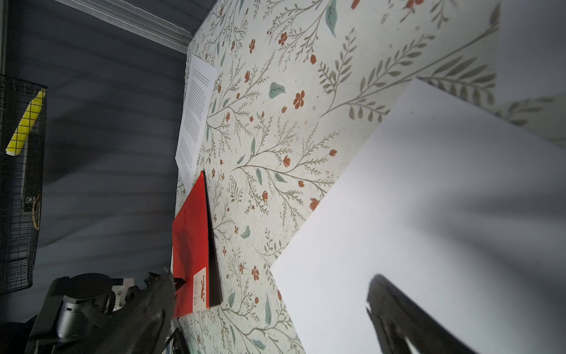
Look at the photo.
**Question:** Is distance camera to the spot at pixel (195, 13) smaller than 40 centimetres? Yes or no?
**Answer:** No

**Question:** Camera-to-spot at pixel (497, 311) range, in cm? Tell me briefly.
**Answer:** Around 9.2 centimetres.

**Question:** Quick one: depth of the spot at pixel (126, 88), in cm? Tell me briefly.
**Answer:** 56.2 centimetres from the camera.

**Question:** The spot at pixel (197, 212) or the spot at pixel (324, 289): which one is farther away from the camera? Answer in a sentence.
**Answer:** The spot at pixel (197, 212) is farther.

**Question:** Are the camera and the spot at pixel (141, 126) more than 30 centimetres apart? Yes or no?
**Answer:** Yes

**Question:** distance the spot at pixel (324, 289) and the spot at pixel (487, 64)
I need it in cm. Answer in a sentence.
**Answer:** They're about 16.9 centimetres apart.

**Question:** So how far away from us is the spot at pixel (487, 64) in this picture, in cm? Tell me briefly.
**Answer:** Close to 9.9 centimetres.

